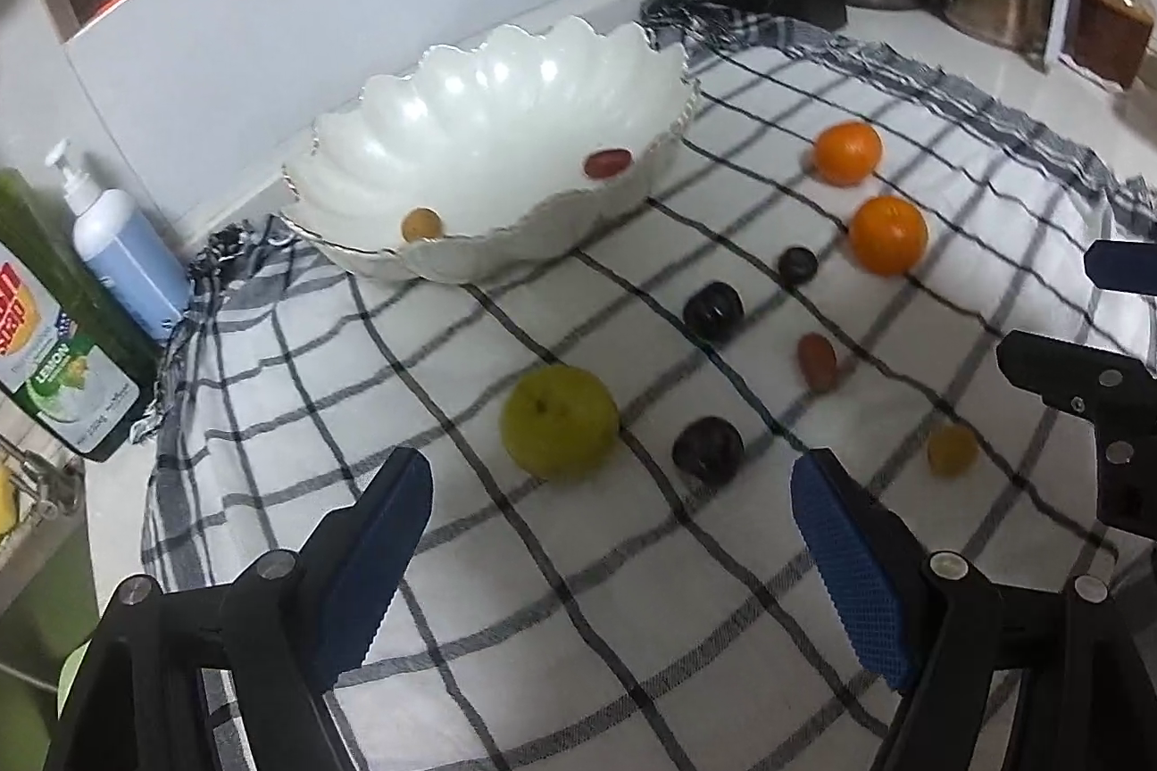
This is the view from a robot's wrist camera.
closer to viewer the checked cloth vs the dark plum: checked cloth
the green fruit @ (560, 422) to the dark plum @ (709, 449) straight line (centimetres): 5.9
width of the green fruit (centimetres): 4.7
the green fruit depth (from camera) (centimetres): 20.4
